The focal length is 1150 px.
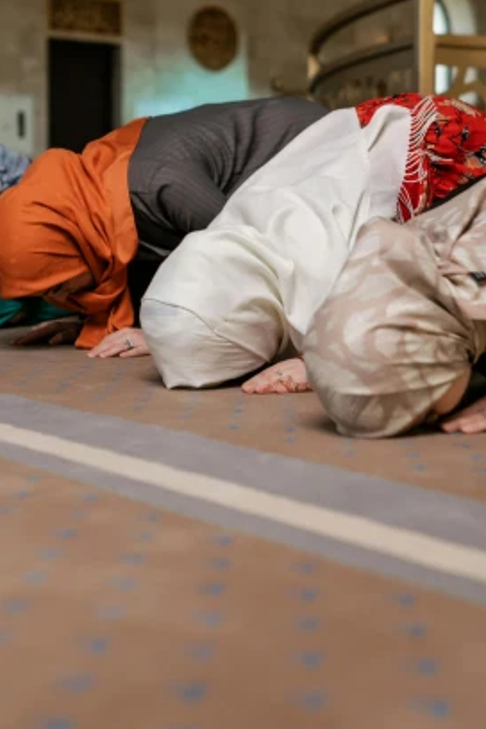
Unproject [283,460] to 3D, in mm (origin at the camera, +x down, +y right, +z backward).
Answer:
(115, 49, -1413)

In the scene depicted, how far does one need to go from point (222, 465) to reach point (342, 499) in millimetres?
198

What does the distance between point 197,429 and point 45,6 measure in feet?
24.5

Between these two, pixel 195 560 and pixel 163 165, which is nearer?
pixel 195 560

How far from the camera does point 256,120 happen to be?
7.83 ft

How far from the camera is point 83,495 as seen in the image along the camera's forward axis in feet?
4.20

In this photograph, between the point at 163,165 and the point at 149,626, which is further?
the point at 163,165

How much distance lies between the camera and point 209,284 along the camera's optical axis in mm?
1842

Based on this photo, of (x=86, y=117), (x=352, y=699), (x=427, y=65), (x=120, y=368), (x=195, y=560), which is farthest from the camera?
(x=86, y=117)

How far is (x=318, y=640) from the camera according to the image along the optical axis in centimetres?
91

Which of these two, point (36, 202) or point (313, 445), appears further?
point (36, 202)

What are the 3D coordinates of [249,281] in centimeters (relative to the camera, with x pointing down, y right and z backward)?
(-13, 1, -185)

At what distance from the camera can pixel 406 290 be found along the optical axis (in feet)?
4.80

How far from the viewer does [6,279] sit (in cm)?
231

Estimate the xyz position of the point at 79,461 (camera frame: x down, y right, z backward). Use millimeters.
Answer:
(118, -200, -1419)

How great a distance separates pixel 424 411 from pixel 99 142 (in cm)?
118

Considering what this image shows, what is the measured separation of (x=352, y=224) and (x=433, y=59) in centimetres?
153

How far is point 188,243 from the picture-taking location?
1881 millimetres

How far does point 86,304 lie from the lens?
7.98 feet

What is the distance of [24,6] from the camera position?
27.2 ft

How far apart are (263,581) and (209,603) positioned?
0.06 metres

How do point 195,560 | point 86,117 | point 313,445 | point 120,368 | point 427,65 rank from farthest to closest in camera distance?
1. point 86,117
2. point 427,65
3. point 120,368
4. point 313,445
5. point 195,560

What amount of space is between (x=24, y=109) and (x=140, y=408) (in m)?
7.03
